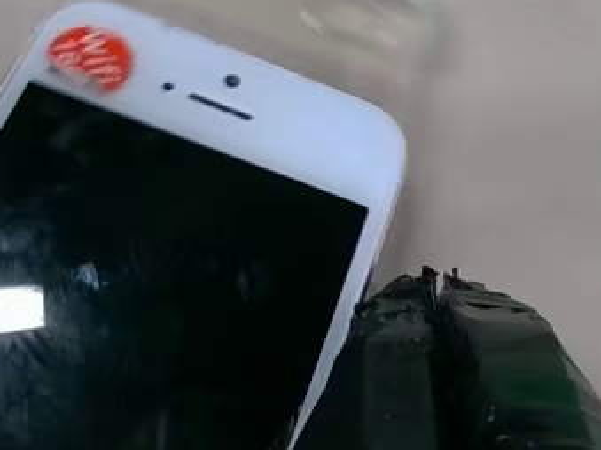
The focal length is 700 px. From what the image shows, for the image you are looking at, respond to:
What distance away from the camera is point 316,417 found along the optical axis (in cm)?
6.5

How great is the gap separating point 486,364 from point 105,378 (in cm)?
5.5

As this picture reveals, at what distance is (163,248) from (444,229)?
45 mm

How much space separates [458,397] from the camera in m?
0.065

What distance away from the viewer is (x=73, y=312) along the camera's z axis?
0.329 feet

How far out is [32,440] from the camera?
9.3 cm

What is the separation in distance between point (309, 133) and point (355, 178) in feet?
0.034

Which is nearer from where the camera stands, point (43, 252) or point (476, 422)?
point (476, 422)

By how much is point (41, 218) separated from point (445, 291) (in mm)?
59

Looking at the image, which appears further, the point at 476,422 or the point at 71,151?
the point at 71,151

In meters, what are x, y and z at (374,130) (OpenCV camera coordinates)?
(0.012, -0.016, 0.116)

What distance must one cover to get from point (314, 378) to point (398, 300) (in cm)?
1.9

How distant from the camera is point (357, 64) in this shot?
0.126 meters

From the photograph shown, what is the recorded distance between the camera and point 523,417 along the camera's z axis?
5.9 centimetres

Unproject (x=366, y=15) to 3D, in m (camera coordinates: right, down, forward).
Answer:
(0.012, -0.039, 0.129)

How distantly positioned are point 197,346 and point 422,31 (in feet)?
0.234

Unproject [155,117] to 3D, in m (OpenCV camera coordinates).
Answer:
(-0.022, -0.017, 0.112)

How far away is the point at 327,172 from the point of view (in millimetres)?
112

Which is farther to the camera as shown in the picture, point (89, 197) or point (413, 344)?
point (89, 197)

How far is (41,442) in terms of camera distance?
0.093 m

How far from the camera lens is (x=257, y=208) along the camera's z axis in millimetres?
109
